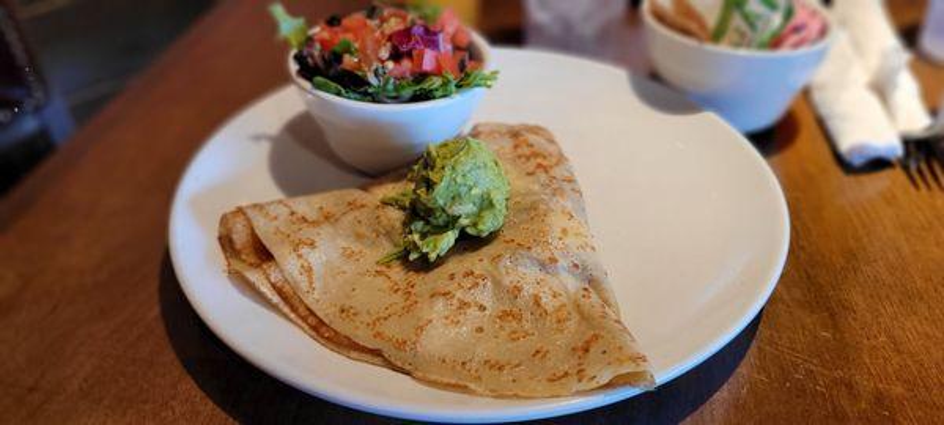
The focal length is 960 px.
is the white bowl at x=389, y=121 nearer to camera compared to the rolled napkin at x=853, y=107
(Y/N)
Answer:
Y
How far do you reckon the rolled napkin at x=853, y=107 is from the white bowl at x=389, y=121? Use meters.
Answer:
0.295 meters
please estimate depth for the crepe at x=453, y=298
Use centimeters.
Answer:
43.6 centimeters
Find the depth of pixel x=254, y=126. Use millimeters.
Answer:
580 millimeters
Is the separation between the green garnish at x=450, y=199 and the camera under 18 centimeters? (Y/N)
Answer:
N
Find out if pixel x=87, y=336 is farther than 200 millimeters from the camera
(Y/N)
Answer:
Y
